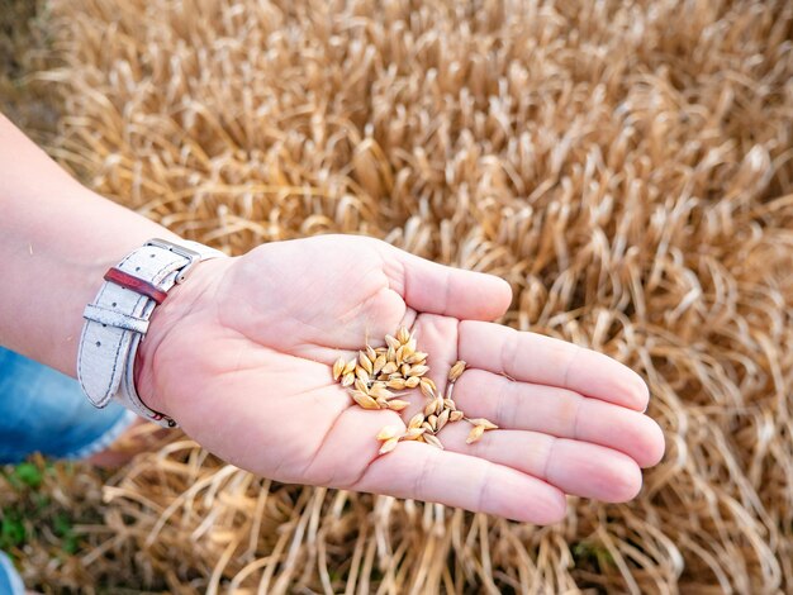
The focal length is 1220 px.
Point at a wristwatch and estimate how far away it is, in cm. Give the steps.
Location: (131, 320)
Endpoints: (94, 405), (165, 241)
Span in pixels = sqrt((165 - 94)^2 + (405 - 241)^2) = 179 px
Real span ≈ 5.8 cm
Depth = focal length * real span / span in pixels = 1220 * 5.8 / 179 = 39.5 cm
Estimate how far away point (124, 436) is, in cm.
53.7
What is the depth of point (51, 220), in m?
0.41
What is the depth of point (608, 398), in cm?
38.4
